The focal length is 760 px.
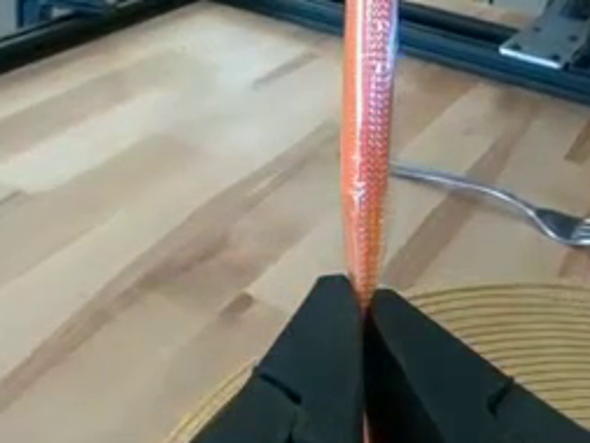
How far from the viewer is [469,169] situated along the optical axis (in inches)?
20.64

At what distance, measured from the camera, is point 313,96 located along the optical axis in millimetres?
605

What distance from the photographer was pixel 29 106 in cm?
53.2

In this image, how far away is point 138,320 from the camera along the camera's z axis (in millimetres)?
364

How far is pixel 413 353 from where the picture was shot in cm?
8.4

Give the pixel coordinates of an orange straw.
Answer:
[369, 17]

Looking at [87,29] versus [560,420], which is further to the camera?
[87,29]

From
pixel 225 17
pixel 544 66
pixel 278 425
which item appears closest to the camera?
pixel 278 425

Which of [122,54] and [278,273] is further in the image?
[122,54]

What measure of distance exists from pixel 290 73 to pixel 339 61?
6.0cm

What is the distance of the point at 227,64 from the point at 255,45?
0.188ft

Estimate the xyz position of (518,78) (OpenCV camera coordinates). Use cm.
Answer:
(19.3, -12.4, 64.4)

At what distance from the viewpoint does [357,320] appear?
9.4 centimetres

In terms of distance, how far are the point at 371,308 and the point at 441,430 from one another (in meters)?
0.03

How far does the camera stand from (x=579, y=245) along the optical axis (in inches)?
17.98

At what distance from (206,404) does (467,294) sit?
15.5 centimetres

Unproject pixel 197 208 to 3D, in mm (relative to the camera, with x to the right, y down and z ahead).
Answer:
(-58, -8, 450)

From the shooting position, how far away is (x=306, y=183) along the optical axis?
19.38 inches
